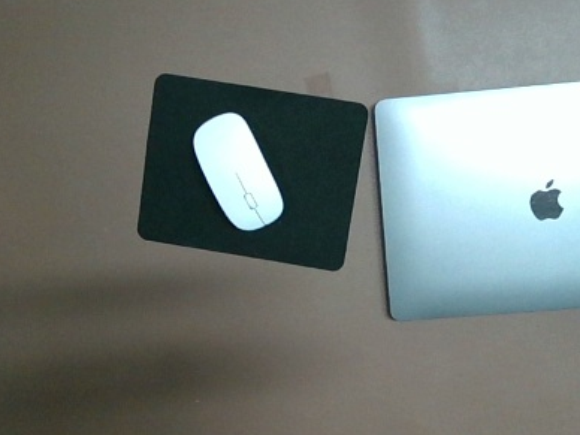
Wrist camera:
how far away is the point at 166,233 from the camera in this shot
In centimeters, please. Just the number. 57
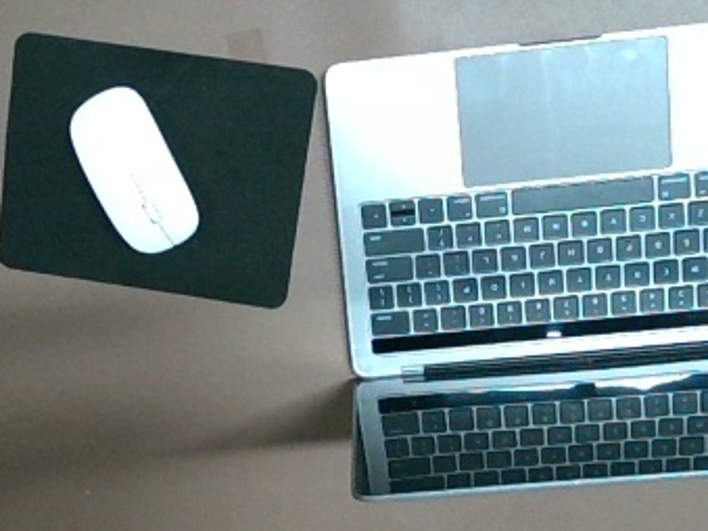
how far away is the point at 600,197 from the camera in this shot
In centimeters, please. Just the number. 54
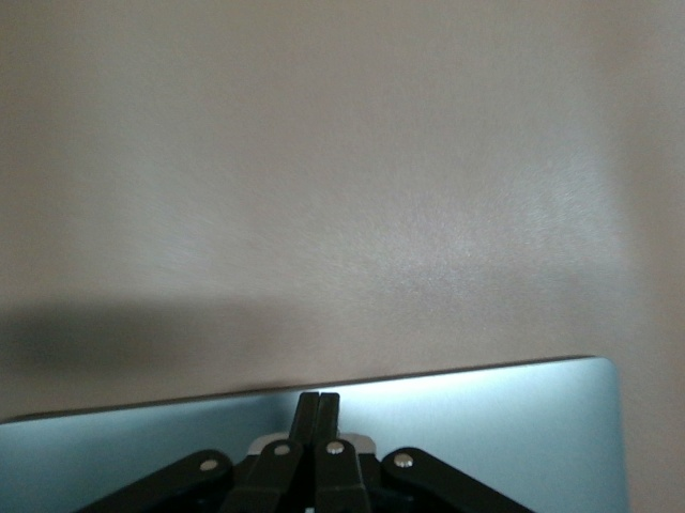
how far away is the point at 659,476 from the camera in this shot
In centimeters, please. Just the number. 23
